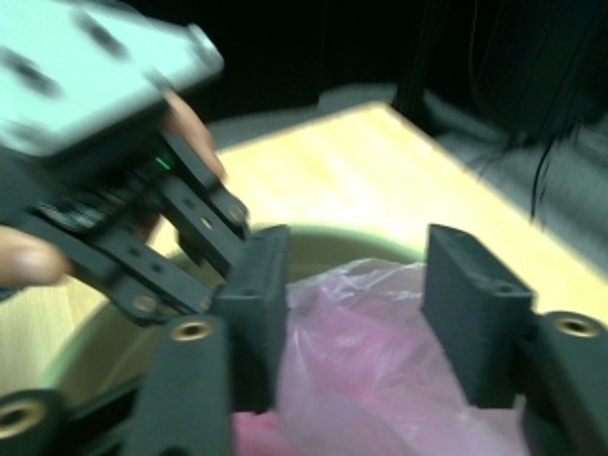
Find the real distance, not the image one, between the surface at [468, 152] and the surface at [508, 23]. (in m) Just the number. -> 0.48
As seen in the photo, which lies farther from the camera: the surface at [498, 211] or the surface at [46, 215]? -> surface at [498, 211]
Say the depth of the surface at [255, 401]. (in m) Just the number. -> 0.08
